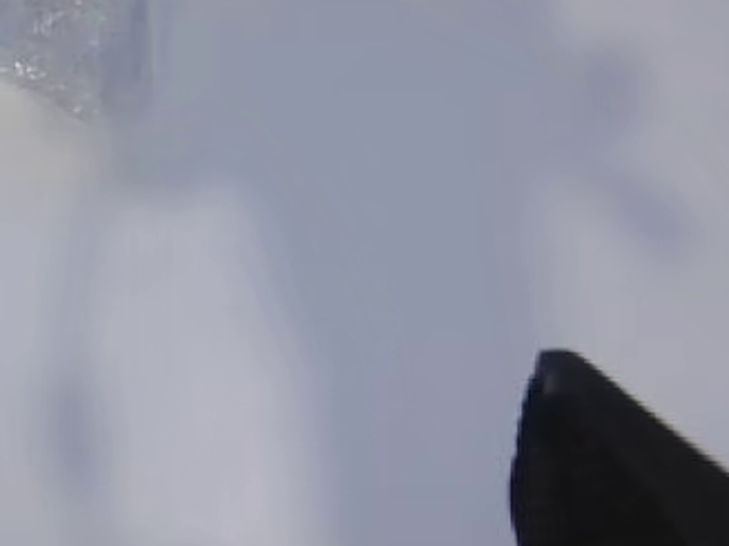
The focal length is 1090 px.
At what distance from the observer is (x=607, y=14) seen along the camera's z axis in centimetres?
32.3

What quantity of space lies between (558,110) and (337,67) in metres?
0.065

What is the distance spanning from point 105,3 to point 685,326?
0.632ft

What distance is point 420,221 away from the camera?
323mm

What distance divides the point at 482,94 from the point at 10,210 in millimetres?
143

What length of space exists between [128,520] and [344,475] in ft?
0.210

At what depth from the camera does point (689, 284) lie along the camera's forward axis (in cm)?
32.9

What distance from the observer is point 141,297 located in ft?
1.045

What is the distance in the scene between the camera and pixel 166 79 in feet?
1.035

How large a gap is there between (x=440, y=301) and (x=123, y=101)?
0.110 metres

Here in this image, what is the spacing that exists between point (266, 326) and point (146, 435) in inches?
1.86

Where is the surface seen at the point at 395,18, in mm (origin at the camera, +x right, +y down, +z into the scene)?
(9, -75, 319)

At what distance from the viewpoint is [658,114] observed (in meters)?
0.326

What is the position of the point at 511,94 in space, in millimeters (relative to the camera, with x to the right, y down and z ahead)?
(43, -52, 323)

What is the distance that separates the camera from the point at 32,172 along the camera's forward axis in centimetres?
31.4

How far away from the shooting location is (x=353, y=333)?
12.73 inches

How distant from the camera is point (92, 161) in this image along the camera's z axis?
31.5 centimetres

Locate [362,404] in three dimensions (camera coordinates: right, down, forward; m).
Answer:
(-0.001, 0.038, 0.325)
